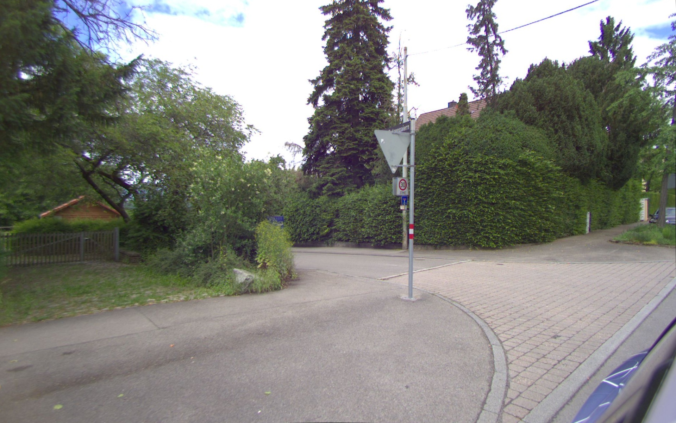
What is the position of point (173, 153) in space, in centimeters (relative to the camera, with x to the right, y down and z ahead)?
(-584, -189, 1275)

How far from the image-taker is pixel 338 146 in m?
21.4

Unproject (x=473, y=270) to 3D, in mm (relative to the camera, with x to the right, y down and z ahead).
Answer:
(3908, 1707, 9764)

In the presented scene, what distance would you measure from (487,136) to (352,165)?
9.64 meters

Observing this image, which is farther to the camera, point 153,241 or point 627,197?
point 627,197

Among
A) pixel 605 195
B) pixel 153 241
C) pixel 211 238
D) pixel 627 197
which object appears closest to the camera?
pixel 211 238

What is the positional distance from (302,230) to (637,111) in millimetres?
19918

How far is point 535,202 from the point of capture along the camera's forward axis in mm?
14651

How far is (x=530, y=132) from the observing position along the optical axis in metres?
14.8

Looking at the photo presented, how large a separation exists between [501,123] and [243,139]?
1180 cm

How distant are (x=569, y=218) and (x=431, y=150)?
7.25 metres

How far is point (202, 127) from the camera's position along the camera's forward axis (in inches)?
630

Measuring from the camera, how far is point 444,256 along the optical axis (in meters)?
13.6

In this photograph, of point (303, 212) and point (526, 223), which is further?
point (303, 212)

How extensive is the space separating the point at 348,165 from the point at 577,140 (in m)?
12.2

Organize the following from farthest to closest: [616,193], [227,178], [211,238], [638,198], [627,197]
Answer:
[638,198] → [627,197] → [616,193] → [211,238] → [227,178]

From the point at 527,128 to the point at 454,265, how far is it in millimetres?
7709

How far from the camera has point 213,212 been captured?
7.47m

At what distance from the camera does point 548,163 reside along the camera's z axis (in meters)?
14.8

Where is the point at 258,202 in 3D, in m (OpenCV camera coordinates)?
(-1.73, -0.11, 8.08)

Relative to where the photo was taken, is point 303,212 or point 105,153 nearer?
point 105,153

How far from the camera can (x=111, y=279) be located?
9041 millimetres

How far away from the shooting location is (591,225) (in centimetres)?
1866
